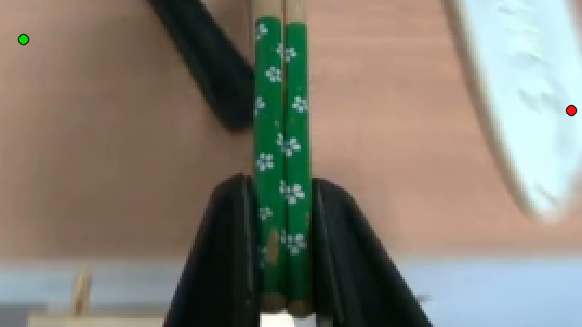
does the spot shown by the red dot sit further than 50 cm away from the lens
Nope.
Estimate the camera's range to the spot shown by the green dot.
~22.3 cm.
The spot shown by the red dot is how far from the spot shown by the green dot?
~25.2 cm.
